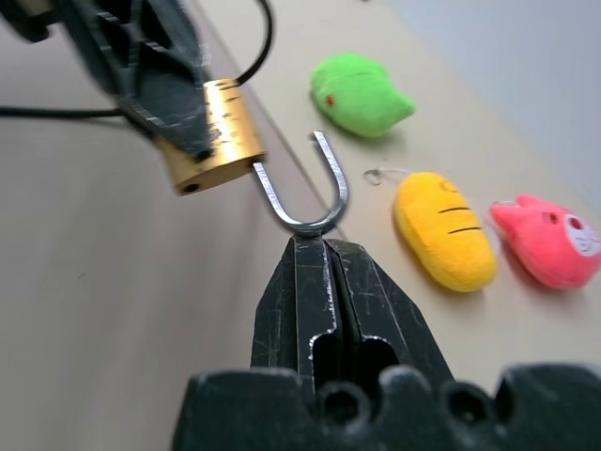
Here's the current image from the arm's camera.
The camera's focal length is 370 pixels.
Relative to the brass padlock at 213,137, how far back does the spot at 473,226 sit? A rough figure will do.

approx. 0.19 metres

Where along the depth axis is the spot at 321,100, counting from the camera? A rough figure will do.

approx. 0.35 metres

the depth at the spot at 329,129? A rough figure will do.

approx. 0.35 metres

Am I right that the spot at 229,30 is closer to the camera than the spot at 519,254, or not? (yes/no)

no

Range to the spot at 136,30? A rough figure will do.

approx. 0.09 metres

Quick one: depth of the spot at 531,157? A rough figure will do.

approx. 0.50 metres

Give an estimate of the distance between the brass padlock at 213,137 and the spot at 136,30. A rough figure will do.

approx. 0.03 metres

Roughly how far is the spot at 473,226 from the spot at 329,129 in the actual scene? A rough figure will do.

approx. 0.16 metres

